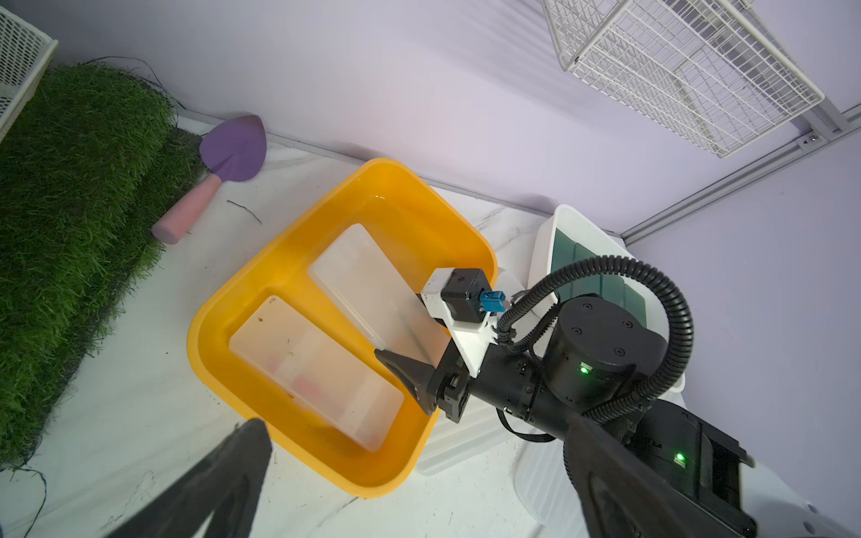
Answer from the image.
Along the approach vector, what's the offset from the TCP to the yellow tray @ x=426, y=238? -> 41.1cm
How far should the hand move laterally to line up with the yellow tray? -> 0.4cm right
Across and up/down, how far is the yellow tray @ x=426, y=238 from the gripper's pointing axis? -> 0.4cm right, then 10.4cm down
